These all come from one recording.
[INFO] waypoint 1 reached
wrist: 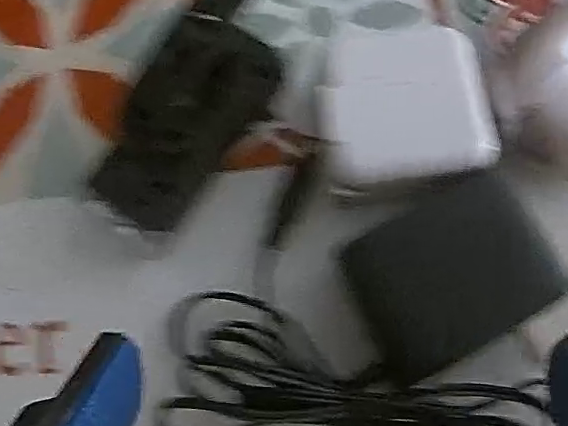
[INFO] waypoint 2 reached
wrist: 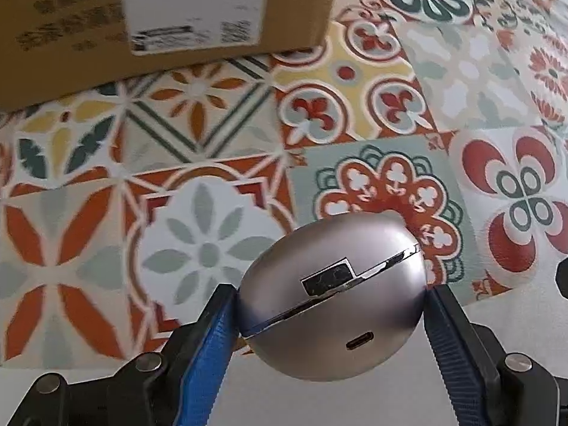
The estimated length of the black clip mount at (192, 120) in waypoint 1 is 0.066 m.
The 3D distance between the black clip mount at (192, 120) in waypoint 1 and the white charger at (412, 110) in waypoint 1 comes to 0.060 m.
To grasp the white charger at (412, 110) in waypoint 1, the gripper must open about 0.047 m.
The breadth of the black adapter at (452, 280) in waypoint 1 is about 0.052 m.
